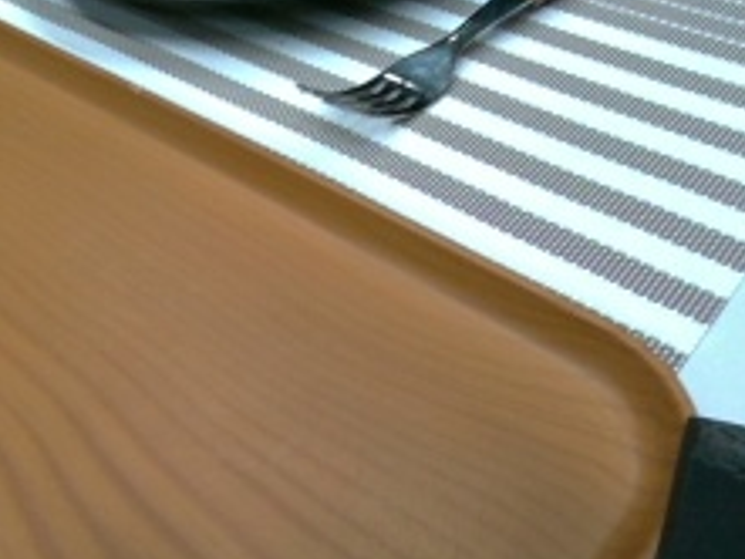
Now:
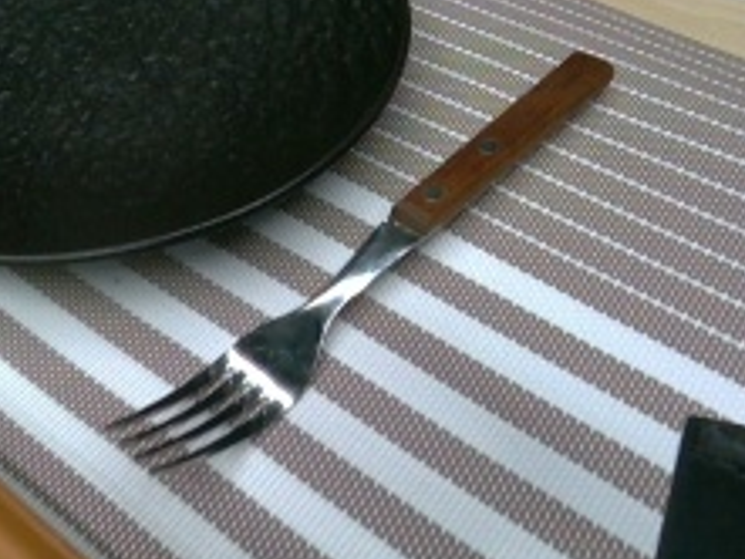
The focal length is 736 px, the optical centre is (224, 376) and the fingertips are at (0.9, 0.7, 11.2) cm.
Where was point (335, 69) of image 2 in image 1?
out of view
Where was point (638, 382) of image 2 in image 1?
[719, 85]
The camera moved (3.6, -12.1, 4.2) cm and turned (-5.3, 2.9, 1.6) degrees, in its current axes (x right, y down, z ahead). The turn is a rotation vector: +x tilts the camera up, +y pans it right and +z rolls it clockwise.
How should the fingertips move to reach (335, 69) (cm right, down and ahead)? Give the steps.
Match in image 1: out of view, so can't triangulate
Estimated depth ≈ 23.4 cm
Right of the camera = (x - centre x) × depth / focal length = (335 - 224) × 23.4 / 736 = 3.5 cm
Down from the camera = (y - centre y) × depth / focal length = (69 - 376) × 23.4 / 736 = -9.8 cm
Offset = (right, down, depth) - fingertips = (3.5, -9.8, 23.4) - (0.9, 0.7, 11.2) = (2.6, -10.5, 12.2) cm
Between the fingers? no
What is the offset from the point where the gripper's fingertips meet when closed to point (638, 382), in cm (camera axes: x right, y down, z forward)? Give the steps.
Match in image 1: (719, 85)
Lens distortion: small
Without the rotation = (719, 85) rotated by (5.3, -2.9, -1.6) degrees = (677, 1)
Parallax in y = 1 - 382 = -381 px
Pixels from centre = 1 - 376 = -375 px
Depth = (focal length × move down - pixels from centre × move ahead) / parallax = (736 × (-12.1) - (-375) × 4.2) / (-381) = (-8905.6 - (-1575)) / (-381) = -7330.6 / (-381) = 19.2 cm
Right of the camera = (x - centre x) × depth / focal length = (638 - 224) × 19.2 / 736 = 10.8 cm
Down from the camera = (y - centre y) × depth / focal length = (382 - 376) × 19.2 / 736 = 0.2 cm
Offset = (right, down, depth) - fingertips = (10.8, 0.2, 19.2) - (0.9, 0.7, 11.2) = (9.9, -0.5, 8.0) cm
Between the fingers? no
